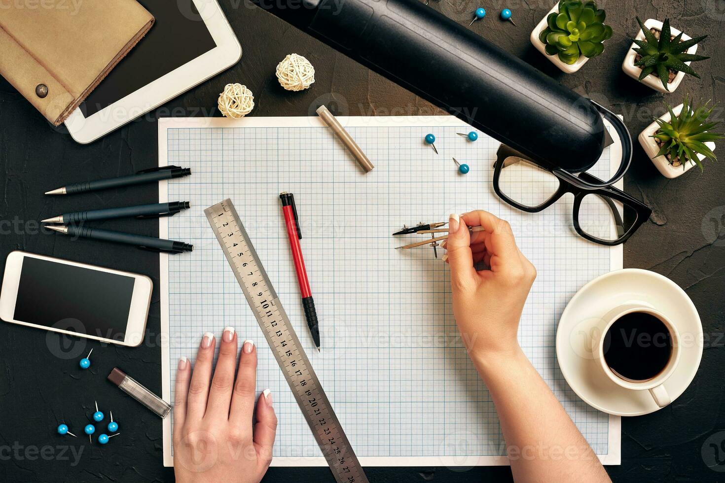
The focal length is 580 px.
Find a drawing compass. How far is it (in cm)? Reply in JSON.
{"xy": [430, 231], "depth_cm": 52.1}
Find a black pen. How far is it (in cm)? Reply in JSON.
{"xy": [124, 180], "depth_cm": 54.3}
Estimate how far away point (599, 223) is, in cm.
54.7
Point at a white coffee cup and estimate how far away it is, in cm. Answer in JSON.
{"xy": [644, 384], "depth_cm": 48.6}
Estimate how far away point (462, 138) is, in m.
0.55
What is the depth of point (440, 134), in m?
0.55
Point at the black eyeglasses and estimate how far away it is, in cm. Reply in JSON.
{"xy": [589, 203], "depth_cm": 54.7}
